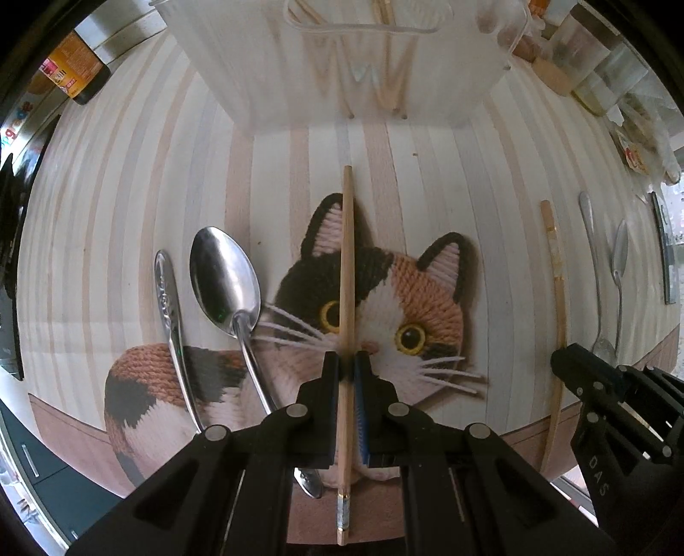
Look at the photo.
<question>Estimate the distance from the camera to the surface at 262,279. [centimetres]</question>
<answer>13.0 centimetres</answer>
<question>i need the depth for the surface at 252,309
[centimetres]</question>
<answer>12.6 centimetres</answer>
<question>Depth estimate for the surface at 192,402, please. [centimetres]</question>
<answer>12.3 centimetres</answer>
<question>Does the surface at 217,170 lie beyond 30 centimetres of the camera?</question>
<answer>No</answer>
